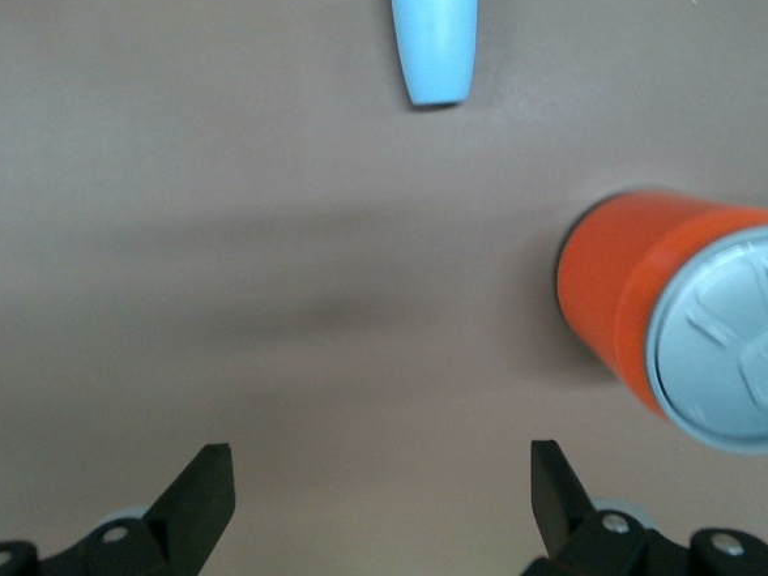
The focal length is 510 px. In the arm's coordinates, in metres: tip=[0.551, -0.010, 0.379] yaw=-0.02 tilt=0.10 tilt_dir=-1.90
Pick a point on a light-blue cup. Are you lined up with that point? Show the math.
Light-blue cup: pixel (434, 0)
Going straight down, the gripper lands at: (412, 247)
Error right in the image ≈ 0.022 m
Error up in the image ≈ 0.222 m
Image right, in the arm's axes = (cos(yaw), sin(yaw)) = (cos(-0.02), sin(-0.02)) = (1.000, -0.020)
Image up, in the arm's axes = (-sin(yaw), cos(yaw)) = (0.020, 1.000)
Move = error right × image right + error up × image up = 0.022 × (1.000, -0.020) + 0.222 × (0.020, 1.000) = (0.026, 0.222) m
New position = tip + move = (0.551, -0.010) + (0.026, 0.222) = (0.577, 0.212) m
Length of the move = √(0.026² + 0.222²) = 0.224 m
Lined up (within 0.02 m)? 0.224 ≥ 0.02, so no
